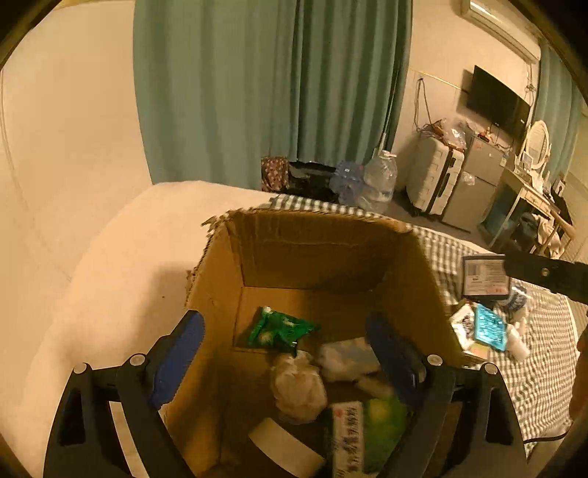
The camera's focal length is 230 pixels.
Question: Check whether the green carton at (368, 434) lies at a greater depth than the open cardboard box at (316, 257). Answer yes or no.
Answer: no

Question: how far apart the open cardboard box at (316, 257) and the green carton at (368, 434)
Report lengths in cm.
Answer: 20.9 cm

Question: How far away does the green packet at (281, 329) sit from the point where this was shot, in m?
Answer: 0.258 m

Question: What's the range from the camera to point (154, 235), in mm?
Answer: 397 mm

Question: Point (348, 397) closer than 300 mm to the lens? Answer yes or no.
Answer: yes

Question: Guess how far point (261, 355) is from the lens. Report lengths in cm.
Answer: 25.1 cm

